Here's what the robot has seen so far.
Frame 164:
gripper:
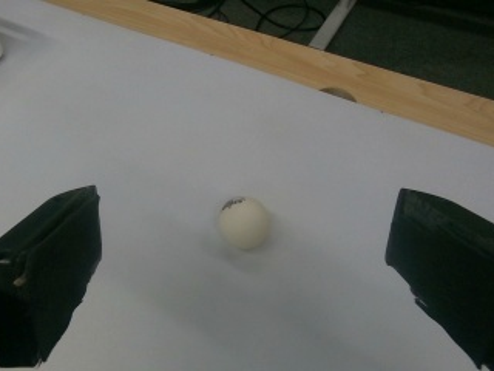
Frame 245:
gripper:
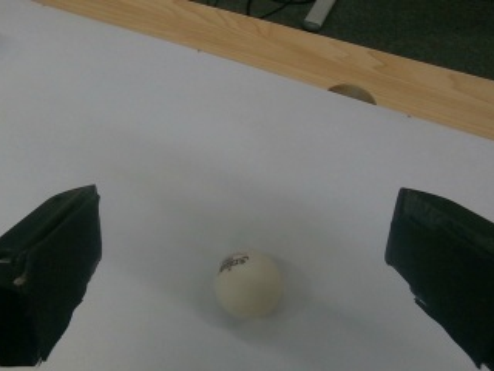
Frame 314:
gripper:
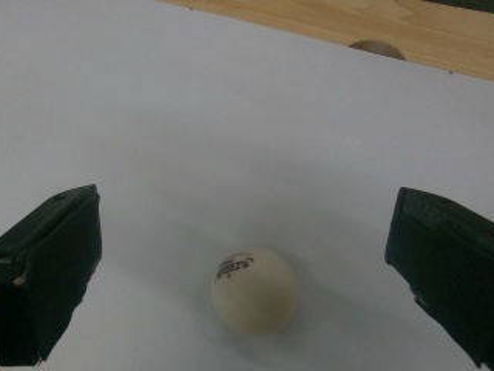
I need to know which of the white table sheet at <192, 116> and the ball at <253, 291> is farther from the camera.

white table sheet

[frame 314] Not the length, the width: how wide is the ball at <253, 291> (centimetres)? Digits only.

4

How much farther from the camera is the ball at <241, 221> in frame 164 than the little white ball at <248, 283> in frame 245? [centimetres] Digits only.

6

